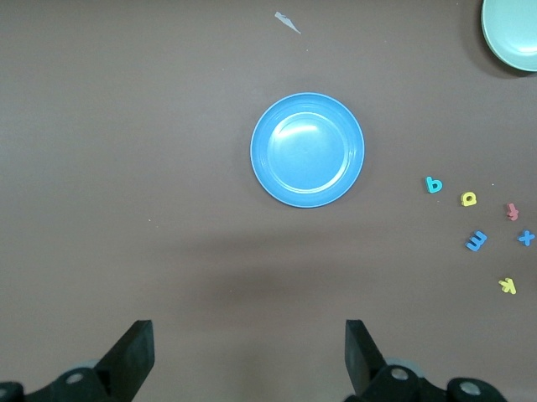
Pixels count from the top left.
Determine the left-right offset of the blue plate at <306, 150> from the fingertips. 7.3cm right
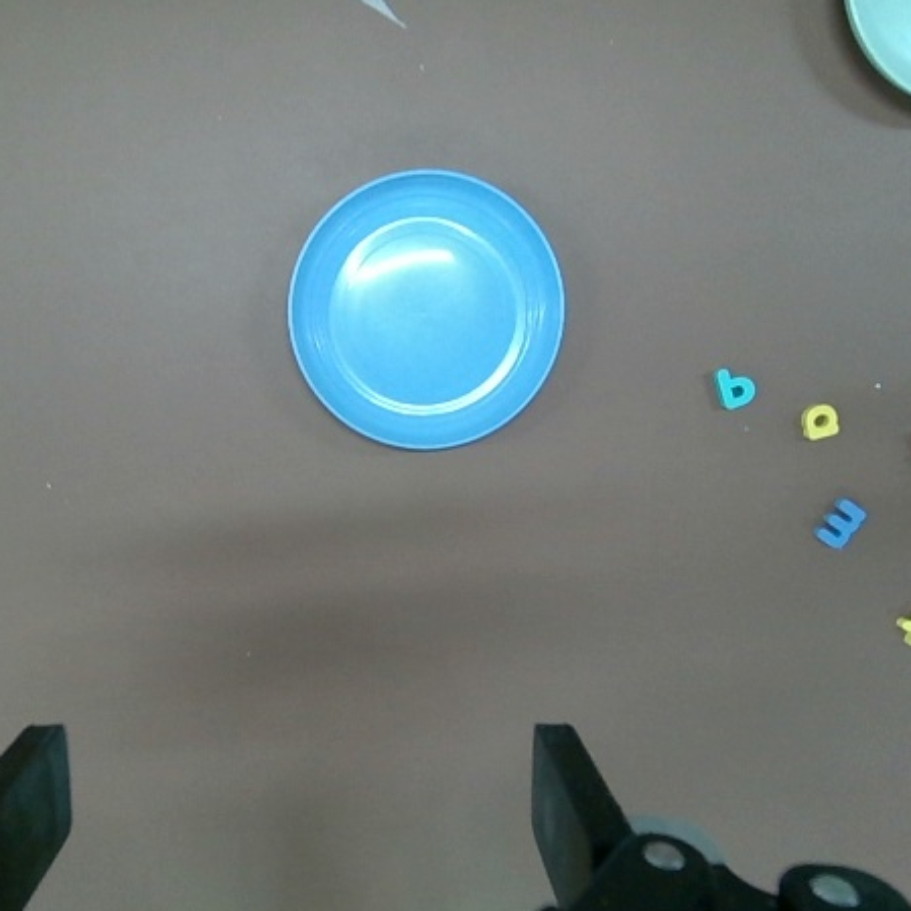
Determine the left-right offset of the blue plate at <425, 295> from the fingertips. 6.2cm right
